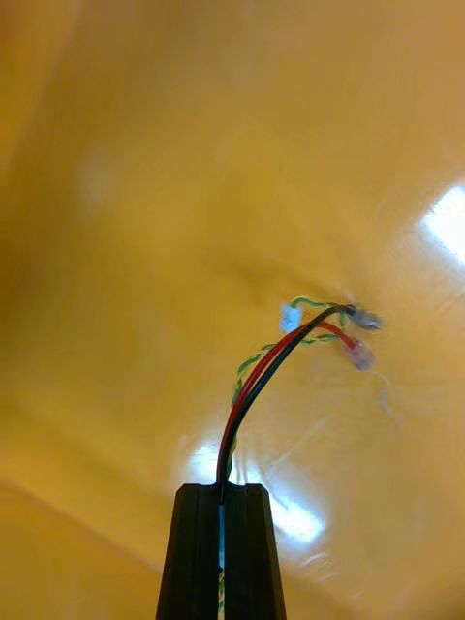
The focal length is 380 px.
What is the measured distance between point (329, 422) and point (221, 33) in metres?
0.138

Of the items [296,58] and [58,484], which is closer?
[296,58]

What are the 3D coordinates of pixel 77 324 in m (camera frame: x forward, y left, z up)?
(0.143, 0.055, -0.005)

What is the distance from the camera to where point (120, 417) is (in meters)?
0.157

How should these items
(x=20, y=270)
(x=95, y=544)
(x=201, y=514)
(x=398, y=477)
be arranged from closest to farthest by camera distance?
(x=201, y=514)
(x=20, y=270)
(x=398, y=477)
(x=95, y=544)

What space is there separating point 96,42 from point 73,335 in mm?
97

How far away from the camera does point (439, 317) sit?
5.26 inches

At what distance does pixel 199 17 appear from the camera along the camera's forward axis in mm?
107

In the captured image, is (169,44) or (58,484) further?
(58,484)

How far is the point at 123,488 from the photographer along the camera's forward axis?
17.1 cm

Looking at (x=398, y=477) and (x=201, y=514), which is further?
(x=398, y=477)

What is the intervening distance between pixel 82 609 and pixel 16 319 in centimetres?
13.7

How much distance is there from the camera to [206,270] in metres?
0.133

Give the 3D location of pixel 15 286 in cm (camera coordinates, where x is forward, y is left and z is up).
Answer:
(13.9, 7.7, 0.9)

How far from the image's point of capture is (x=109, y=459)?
16.5 centimetres

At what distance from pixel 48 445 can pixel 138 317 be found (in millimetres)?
75

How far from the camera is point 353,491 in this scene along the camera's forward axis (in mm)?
163

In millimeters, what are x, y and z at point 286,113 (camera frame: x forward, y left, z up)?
(115, -19, 59)

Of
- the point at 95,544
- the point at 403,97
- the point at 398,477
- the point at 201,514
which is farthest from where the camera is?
the point at 95,544

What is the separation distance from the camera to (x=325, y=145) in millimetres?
117

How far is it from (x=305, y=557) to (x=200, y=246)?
154 millimetres

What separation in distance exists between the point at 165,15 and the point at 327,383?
13.1 centimetres

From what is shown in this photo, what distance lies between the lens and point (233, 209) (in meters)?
0.125
